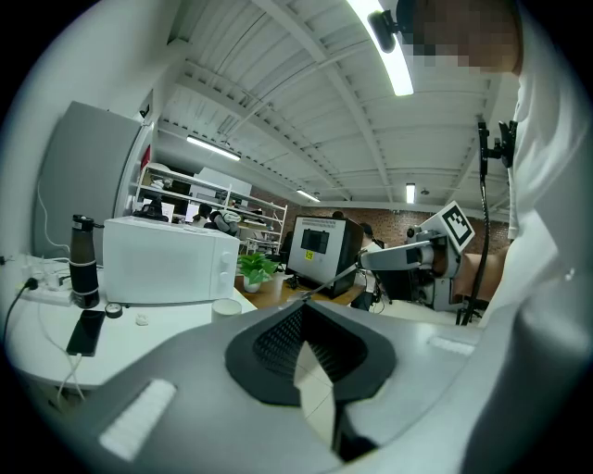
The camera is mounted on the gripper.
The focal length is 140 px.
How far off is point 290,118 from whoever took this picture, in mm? That's 1917 mm.
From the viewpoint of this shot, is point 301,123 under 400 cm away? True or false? true
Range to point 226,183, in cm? That's 409.6 cm.
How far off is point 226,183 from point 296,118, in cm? Best guess: 319.1 cm.
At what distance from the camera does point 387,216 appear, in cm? It's 415.4 cm away.
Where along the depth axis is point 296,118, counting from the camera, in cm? Roughly 190.2 cm.
